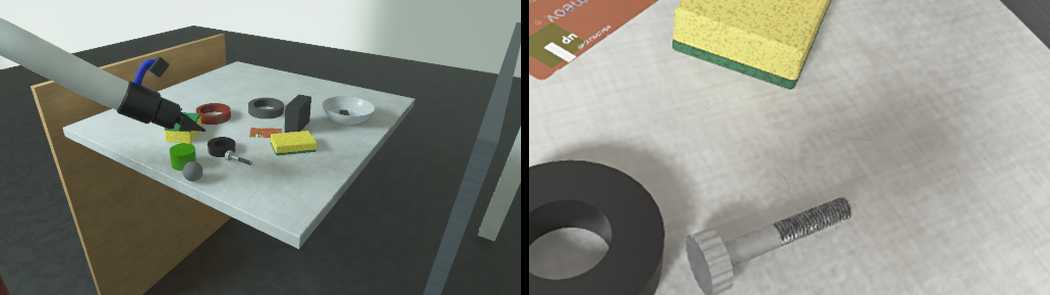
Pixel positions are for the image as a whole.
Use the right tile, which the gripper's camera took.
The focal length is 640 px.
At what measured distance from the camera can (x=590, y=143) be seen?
282 mm

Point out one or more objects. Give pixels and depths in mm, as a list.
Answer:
- bolt [721,257]: 232 mm
- sponge [758,3]: 323 mm
- card [558,16]: 327 mm

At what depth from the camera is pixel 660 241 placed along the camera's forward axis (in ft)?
0.775

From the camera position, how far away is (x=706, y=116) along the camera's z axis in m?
0.304

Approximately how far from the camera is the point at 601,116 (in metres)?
0.292

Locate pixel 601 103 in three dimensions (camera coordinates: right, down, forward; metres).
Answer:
(-0.085, -0.020, 0.297)

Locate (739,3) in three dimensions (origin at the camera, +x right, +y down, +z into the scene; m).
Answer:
(-0.024, -0.073, 0.320)

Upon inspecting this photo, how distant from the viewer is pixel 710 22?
30.8cm

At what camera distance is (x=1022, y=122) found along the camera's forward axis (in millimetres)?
343

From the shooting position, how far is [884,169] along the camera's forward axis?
0.303 meters

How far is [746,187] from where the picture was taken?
28.2 cm
